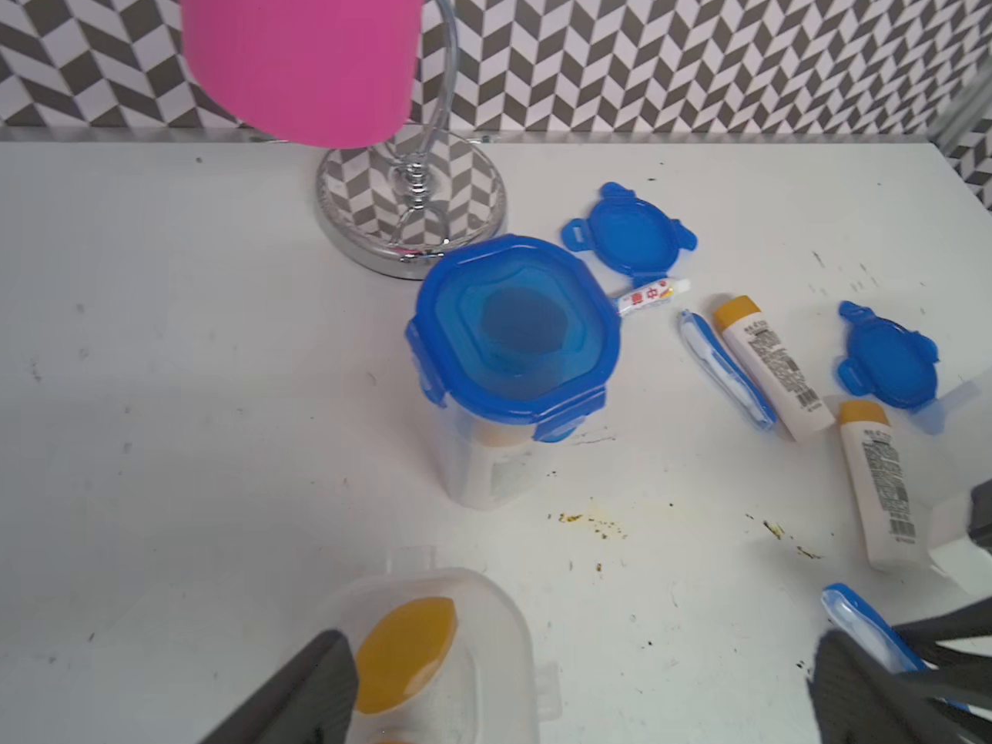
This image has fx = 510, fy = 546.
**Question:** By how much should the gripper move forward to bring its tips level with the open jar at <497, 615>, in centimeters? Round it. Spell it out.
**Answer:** Fourteen centimetres

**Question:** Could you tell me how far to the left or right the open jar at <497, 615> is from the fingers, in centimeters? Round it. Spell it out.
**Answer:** Left: four centimetres

